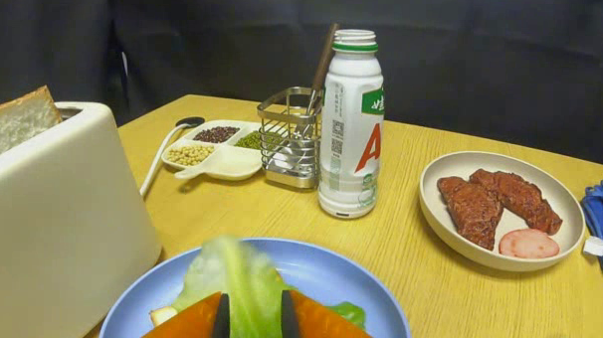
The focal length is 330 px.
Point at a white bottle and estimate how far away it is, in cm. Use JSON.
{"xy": [354, 77], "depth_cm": 25.4}
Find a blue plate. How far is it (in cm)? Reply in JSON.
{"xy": [332, 280], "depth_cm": 23.1}
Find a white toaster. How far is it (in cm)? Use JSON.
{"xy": [9, 255], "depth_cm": 14.2}
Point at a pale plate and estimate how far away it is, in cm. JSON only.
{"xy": [461, 163], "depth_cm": 36.9}
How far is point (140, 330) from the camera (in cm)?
19.8
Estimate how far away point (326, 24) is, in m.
0.549
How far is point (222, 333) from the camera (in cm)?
10.7
